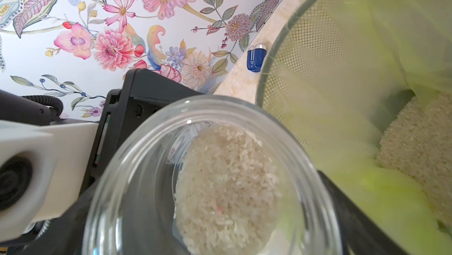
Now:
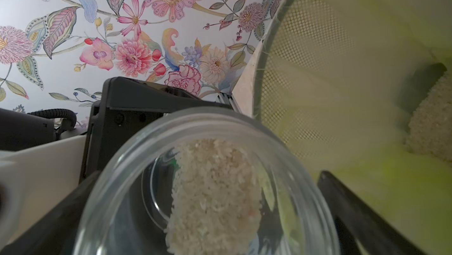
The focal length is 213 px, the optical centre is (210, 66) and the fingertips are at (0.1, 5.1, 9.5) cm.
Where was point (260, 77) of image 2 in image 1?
[264, 81]
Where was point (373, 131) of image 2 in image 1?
[353, 145]
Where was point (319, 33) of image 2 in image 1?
[320, 47]
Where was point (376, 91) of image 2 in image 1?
[358, 108]
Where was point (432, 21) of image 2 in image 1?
[417, 49]
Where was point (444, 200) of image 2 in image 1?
[416, 210]
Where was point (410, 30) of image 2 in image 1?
[396, 55]
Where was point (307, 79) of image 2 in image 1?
[305, 89]
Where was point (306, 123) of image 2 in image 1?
[300, 131]
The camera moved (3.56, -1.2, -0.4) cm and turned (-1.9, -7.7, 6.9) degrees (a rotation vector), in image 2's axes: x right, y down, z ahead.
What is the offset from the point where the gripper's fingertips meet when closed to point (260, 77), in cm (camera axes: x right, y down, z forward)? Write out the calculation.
Match in image 1: (264, 81)
Lens distortion: small
Without the rotation = (264, 81) rotated by (1.9, 7.7, -6.9) degrees = (297, 66)
Shift in x = 297 − 260 = 37 px
Pixels from centre = 297 − 210 = 87 px
Depth = (focal length × move right − pixels from centre × move ahead) / shift = (213 × 3.56 − 87 × (-0.4)) / 37 = (758.28 − (-34.8)) / 37 = 793.08 / 37 = 21.4 cm
Right of the camera = (x − centre x) × depth / focal length = (260 − 210) × 21.4 / 213 = 5.0 cm
Down from the camera = (y − centre y) × depth / focal length = (77 − 66) × 21.4 / 213 = 1.1 cm
Offset = (right, down, depth) − fingertips = (5.0, 1.1, 21.4) − (0.1, 5.1, 9.5) = (4.9, -4.0, 11.9) cm
Would the fingertips close on that exact spot? no
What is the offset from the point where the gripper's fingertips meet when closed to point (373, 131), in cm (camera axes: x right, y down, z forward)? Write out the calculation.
Match in image 1: (353, 145)
Lens distortion: small
Without the rotation = (353, 145) rotated by (1.9, 7.7, -6.9) degrees = (406, 124)
Shift in x = 406 − 373 = 33 px
Pixels from centre = 406 − 210 = 196 px
Depth = (focal length × move right − pixels from centre × move ahead) / shift = (213 × 3.56 − 196 × (-0.4)) / 33 = (758.28 − (-78.4)) / 33 = 836.68 / 33 = 25.4 cm
Right of the camera ≈ 19.5 cm
Down from the camera ≈ 7.3 cm
Offset = (right, down, depth) − fingertips = (19.5, 7.3, 25.4) − (0.1, 5.1, 9.5) = (19.4, 2.2, 15.9) cm
Would the fingertips close on that exact spot? no
